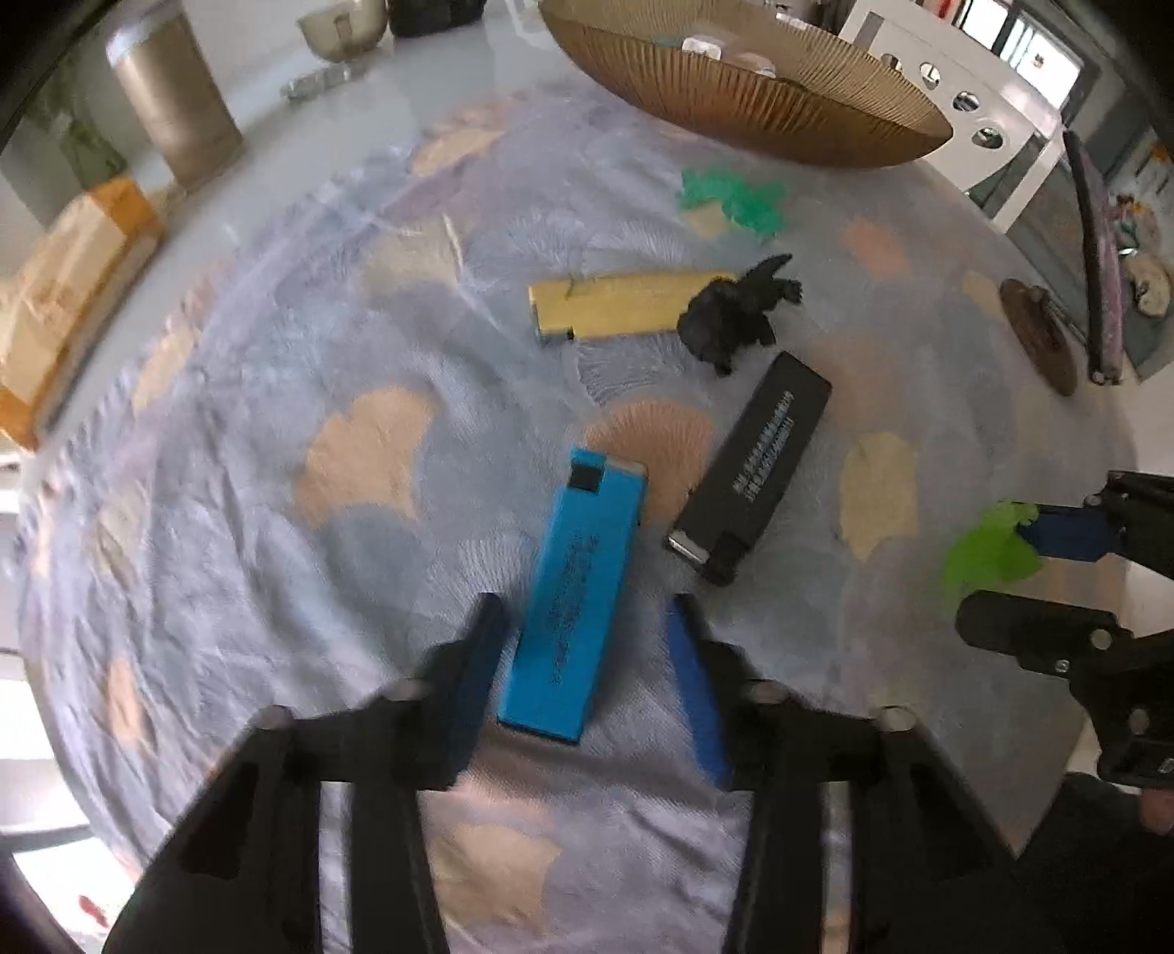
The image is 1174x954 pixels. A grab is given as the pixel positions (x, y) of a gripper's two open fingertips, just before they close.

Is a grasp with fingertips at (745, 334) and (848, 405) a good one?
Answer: No

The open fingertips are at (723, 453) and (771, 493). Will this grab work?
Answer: No

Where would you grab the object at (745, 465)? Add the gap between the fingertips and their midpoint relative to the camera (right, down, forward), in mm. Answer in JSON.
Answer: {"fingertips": [[691, 424], [809, 503]], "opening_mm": 47, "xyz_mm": [53, -9, 136]}

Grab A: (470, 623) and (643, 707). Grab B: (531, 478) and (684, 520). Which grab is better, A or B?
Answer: A

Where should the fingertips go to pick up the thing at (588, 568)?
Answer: [[496, 575], [651, 616]]

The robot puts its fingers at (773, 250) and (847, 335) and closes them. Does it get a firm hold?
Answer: No

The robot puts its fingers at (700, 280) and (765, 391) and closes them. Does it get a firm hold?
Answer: Yes

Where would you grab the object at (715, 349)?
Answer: [[696, 285], [774, 368]]

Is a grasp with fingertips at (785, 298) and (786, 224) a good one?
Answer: No

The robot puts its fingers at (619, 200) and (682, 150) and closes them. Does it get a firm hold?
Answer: No

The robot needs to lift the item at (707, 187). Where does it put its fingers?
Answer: [[718, 170], [740, 258]]

